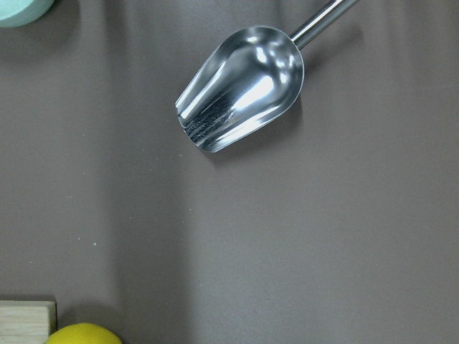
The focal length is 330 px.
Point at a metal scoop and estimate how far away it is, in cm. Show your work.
Location: (241, 89)
Edges: (238, 31), (298, 96)
Apparent size = √((298 − 238)² + (96 − 31)²) = 88 px
Real size ≈ 9.0 cm
Distance = focal length × real size ÷ apparent size = 330 × 9.0 ÷ 88 = 33.8 cm
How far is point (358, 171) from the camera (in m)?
0.371
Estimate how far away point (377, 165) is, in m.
0.370
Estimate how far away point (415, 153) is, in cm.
36.8
